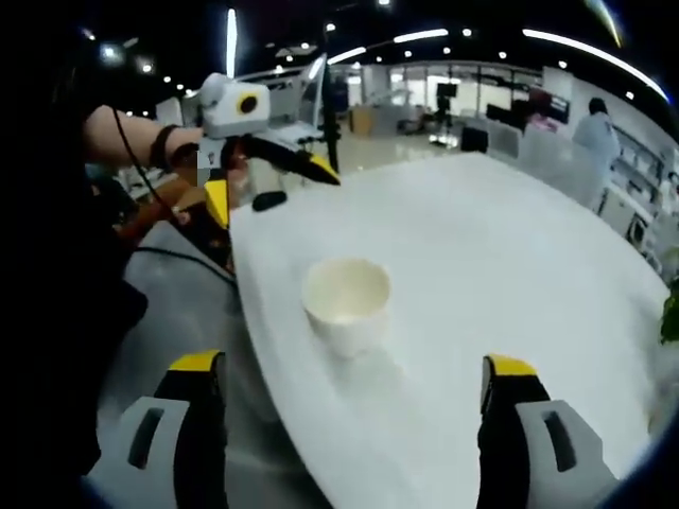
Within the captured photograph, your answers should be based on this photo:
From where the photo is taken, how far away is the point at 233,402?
0.191 metres

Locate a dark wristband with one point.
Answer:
[161, 146]

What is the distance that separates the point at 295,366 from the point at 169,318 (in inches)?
6.27

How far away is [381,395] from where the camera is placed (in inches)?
8.06

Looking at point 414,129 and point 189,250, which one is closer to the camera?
point 189,250

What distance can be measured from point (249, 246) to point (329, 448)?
15.05 inches

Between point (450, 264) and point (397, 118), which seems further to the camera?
point (397, 118)

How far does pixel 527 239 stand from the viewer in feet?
1.299

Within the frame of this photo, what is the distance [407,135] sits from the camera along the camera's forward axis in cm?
468.2

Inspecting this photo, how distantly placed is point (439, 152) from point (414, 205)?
414.4cm

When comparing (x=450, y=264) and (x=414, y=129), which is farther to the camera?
(x=414, y=129)

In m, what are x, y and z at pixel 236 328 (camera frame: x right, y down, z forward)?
(-0.167, 0.102, 0.284)

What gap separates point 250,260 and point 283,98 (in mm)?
5903

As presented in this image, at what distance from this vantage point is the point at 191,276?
26.1 cm

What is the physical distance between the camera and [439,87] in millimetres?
3410

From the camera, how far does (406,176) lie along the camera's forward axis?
66.2cm

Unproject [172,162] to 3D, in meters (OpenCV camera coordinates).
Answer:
(-0.236, -0.126, 0.207)

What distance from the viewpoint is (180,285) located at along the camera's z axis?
23.1cm
